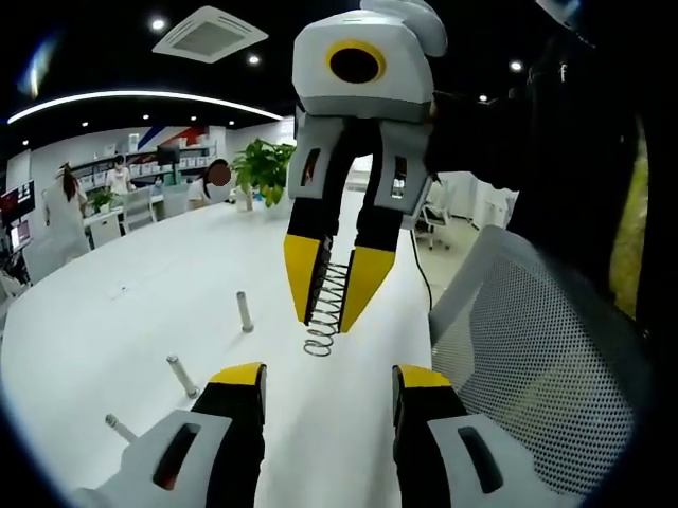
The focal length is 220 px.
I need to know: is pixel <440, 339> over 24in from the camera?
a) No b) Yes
a) No
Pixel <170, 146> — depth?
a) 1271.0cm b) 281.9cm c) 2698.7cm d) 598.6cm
b) 281.9cm
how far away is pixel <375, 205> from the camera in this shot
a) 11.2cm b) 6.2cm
a) 11.2cm
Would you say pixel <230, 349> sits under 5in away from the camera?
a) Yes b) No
b) No
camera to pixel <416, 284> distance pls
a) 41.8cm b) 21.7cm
a) 41.8cm
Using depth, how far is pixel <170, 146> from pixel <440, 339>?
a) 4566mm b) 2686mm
a) 4566mm
